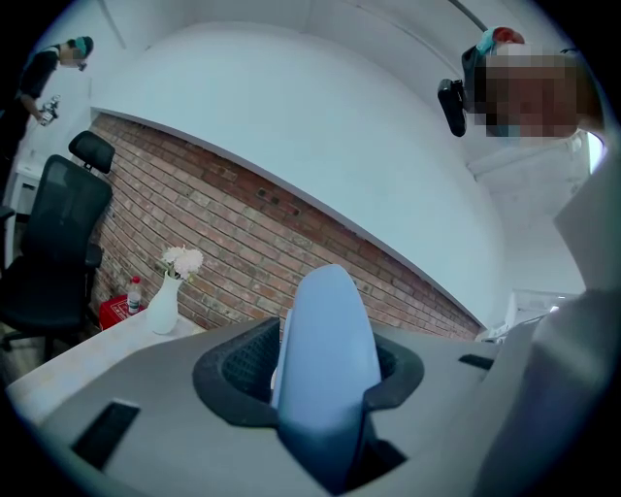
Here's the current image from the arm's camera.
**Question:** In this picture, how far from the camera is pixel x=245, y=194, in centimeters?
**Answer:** 67.2 cm

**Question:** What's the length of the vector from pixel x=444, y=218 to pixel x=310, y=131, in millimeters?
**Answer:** 982 mm

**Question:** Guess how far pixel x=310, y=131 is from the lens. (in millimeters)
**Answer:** 599 mm

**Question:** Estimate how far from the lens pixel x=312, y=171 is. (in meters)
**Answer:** 0.599 m

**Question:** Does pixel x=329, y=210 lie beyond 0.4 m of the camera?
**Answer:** yep

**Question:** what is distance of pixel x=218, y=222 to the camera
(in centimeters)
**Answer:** 63.9 cm

